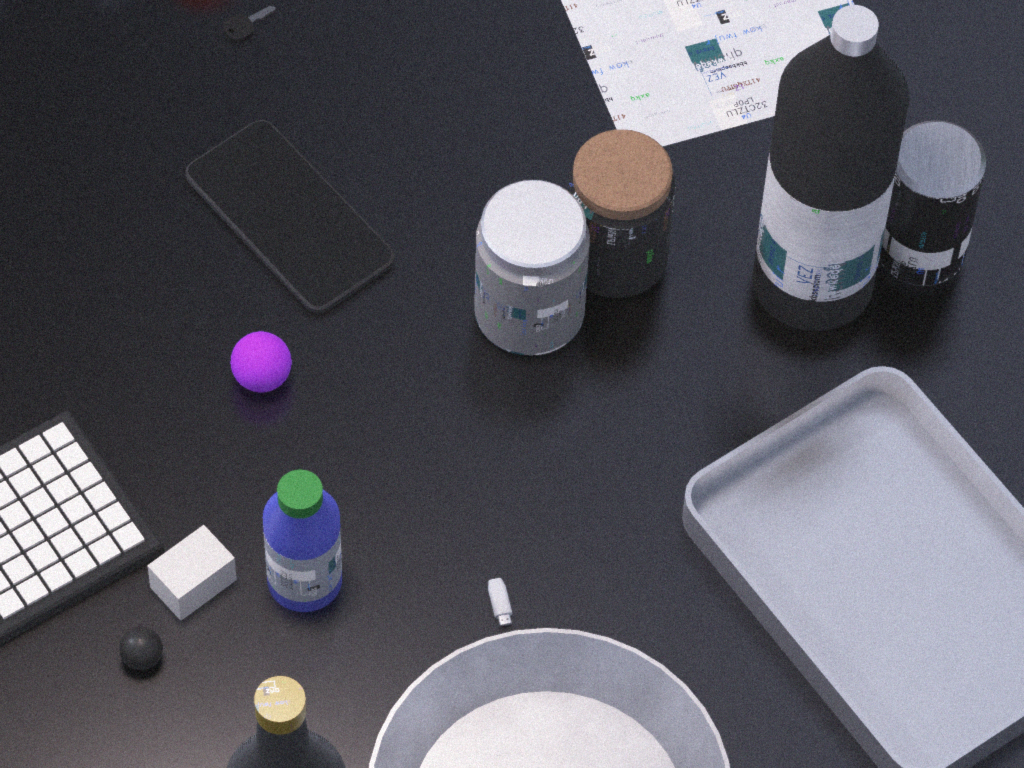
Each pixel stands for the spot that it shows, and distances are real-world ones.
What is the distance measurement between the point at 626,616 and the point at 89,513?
0.38 meters

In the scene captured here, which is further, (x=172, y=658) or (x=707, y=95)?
(x=707, y=95)

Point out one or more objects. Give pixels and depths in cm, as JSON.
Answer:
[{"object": "bottle", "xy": [302, 543], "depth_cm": 252.0}, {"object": "jar", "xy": [531, 267], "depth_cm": 260.8}]

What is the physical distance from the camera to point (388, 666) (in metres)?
2.58

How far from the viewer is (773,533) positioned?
2.63 m

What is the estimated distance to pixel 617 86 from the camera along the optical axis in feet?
9.29

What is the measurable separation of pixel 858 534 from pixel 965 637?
106 mm

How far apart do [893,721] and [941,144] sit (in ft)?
1.35

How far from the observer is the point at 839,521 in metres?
2.64

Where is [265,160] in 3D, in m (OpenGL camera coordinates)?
(-0.181, 0.164, -2.780)

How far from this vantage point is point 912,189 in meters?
2.65

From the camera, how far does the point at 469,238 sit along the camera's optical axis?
9.049 ft

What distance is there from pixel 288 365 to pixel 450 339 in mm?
124

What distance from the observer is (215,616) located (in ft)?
8.51

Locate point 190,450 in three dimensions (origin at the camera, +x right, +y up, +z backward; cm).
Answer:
(-22.6, -4.7, -266.2)

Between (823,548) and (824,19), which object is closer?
(823,548)

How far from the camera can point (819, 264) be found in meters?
2.65
